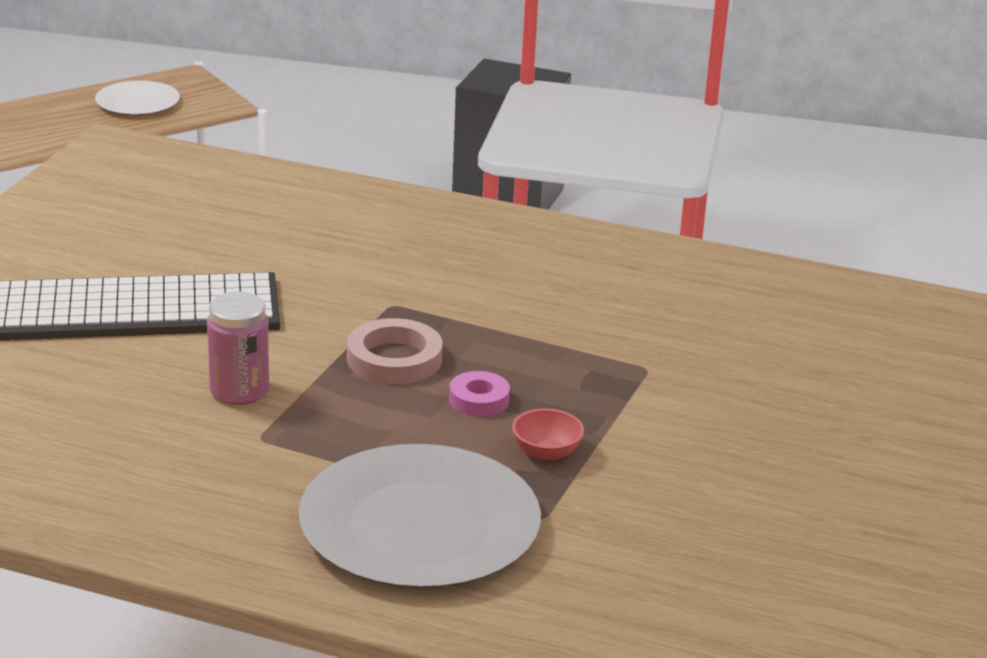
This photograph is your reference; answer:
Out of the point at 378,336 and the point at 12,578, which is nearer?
the point at 378,336

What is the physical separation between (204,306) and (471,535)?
1.816 feet

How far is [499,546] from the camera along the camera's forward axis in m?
1.947

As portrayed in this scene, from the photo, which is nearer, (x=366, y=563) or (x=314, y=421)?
(x=366, y=563)

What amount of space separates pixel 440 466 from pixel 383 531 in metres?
0.127

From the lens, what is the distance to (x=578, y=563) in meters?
1.947

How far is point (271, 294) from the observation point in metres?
2.380

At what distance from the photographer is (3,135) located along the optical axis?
3.266 metres

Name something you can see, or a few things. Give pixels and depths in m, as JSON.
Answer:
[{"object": "jar", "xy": [238, 347], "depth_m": 2.137}]

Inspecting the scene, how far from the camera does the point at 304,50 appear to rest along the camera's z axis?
5.126 meters

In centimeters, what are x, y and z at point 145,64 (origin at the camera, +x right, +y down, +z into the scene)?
(-93.5, -71.2, 507.8)

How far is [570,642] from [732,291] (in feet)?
2.503

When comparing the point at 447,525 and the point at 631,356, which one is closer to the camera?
the point at 447,525

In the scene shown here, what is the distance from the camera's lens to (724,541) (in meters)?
1.992

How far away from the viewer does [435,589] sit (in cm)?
190.1

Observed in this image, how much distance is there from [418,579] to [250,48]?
3.470 meters

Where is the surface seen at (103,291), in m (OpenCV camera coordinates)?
(-0.487, -0.047, 2.363)

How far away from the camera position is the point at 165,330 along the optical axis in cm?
230.6
